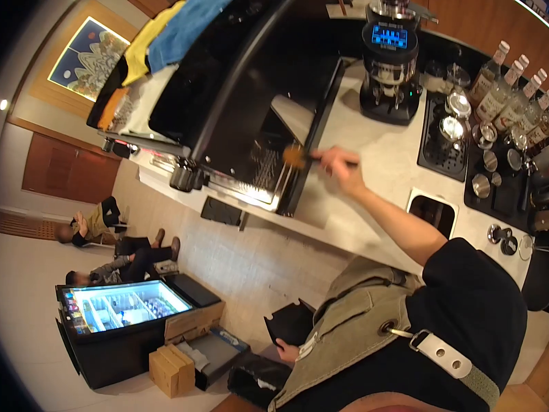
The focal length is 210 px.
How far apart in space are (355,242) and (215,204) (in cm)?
59.0

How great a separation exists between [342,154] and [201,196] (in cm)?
70.6

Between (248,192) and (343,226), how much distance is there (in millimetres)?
290

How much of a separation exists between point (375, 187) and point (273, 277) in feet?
4.079

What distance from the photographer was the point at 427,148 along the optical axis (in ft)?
1.659

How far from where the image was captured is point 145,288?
1.524m

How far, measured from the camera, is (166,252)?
2.304m

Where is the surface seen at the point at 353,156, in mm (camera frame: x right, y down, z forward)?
(160, -103, 401)

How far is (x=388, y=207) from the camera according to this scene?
1.314 feet

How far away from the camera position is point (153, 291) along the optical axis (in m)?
1.633

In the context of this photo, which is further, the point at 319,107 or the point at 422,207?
the point at 422,207

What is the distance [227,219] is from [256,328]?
49.66 inches

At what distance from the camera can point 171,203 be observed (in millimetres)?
2282

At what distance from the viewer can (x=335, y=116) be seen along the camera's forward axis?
64.2 centimetres

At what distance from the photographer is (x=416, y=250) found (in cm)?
35.4

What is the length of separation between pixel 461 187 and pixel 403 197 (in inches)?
8.09

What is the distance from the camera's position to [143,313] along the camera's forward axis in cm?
124.2

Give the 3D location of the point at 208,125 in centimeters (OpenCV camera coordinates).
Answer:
(-9.3, -11.1, 26.8)

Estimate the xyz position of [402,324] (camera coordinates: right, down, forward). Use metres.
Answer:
(0.136, 0.130, 0.171)

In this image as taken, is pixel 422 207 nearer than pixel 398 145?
No
